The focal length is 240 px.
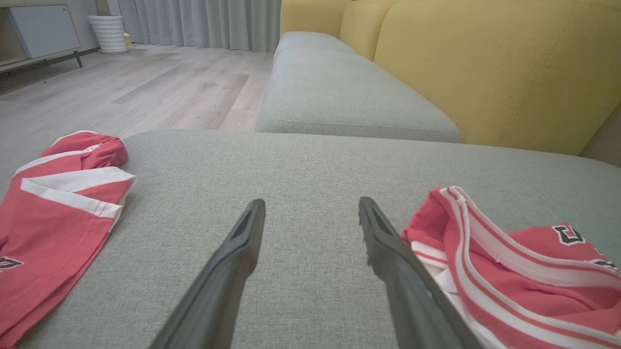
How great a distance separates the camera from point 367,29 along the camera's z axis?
1.56m

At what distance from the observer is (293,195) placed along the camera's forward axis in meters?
0.28

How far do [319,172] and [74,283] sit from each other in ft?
0.85

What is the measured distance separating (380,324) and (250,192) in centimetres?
18.4

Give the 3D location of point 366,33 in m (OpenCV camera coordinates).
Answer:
(0.377, -1.028, 1.577)

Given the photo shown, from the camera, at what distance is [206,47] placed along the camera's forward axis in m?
3.23

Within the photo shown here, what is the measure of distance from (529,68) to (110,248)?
810 millimetres

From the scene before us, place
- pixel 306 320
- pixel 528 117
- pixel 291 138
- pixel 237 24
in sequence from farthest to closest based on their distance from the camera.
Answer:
1. pixel 237 24
2. pixel 528 117
3. pixel 291 138
4. pixel 306 320

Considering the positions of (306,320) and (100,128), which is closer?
(306,320)

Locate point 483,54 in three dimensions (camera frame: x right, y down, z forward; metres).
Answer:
(0.477, -0.362, 0.631)

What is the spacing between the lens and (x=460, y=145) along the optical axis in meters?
0.45

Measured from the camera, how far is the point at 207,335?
0.175 feet

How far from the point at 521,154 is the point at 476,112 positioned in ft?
0.86

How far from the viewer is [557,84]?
50.1cm

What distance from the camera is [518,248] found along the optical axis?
0.19 metres

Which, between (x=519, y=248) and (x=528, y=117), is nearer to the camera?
(x=519, y=248)

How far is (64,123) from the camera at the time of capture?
115.5 cm

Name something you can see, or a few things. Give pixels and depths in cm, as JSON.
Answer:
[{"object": "yellow backrest", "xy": [484, 72], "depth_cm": 62.5}]
